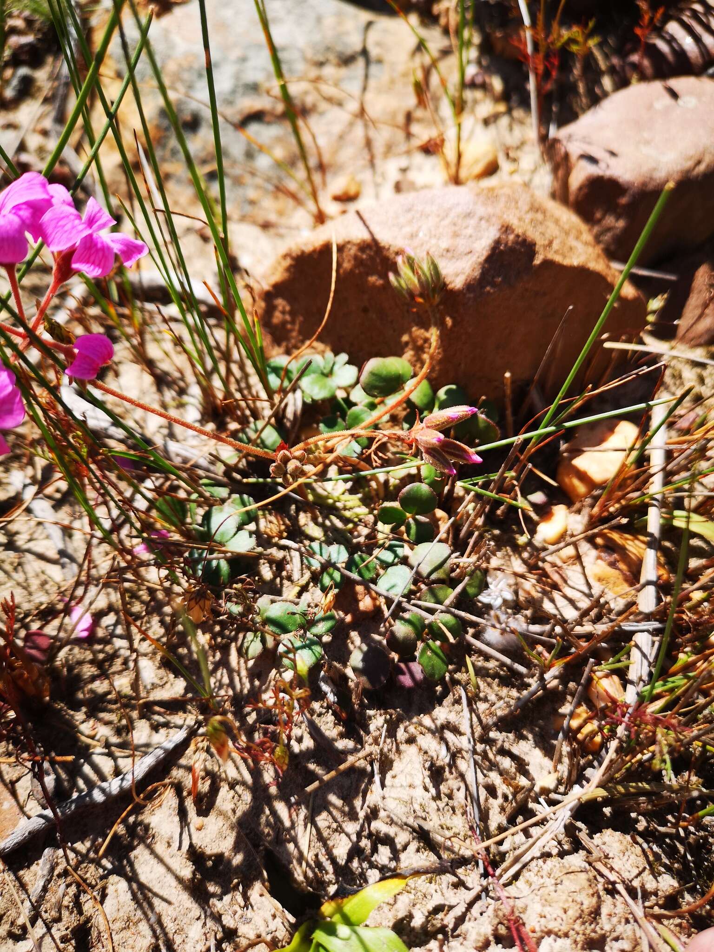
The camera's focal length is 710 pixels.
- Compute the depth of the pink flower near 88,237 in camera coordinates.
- 18.1 cm
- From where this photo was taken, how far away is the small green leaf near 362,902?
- 20.1 cm
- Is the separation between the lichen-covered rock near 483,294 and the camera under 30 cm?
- Yes
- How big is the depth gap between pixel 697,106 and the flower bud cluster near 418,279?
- 6.6 cm
